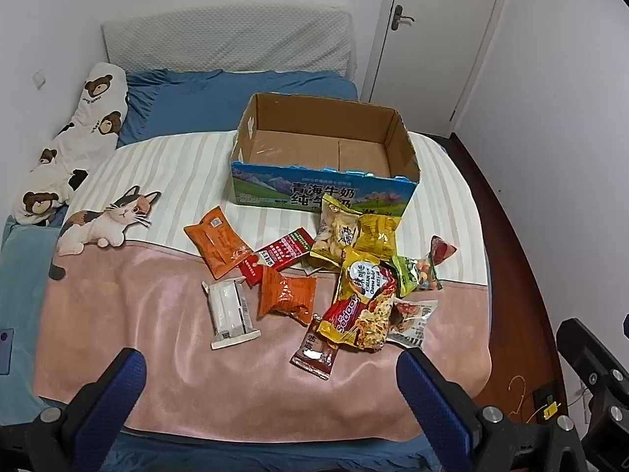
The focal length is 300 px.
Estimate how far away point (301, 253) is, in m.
0.52
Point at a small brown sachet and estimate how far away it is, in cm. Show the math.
Position in the image: (315, 350)
Opposite edges: (302, 339), (335, 357)
Span in the image = √((335 − 302)² + (357 − 339)²) = 38 px
Physical span ≈ 6.0 cm
Distance from the camera = focal length × physical span ÷ span in the image = 300 × 6.0 ÷ 38 = 47.4 cm
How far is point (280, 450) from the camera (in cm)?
58.4
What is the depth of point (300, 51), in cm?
139.4
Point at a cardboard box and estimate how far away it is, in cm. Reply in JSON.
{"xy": [325, 157], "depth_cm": 64.0}
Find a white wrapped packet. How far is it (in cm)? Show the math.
Position in the image: (231, 308)
Opposite edges: (228, 279), (236, 345)
Span in the image = √((236 − 228)² + (345 − 279)²) = 66 px
Physical span ≈ 10.6 cm
Distance from the camera = focal length × physical span ÷ span in the image = 300 × 10.6 ÷ 66 = 48.2 cm
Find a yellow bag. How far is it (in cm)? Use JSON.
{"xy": [377, 234], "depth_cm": 52.6}
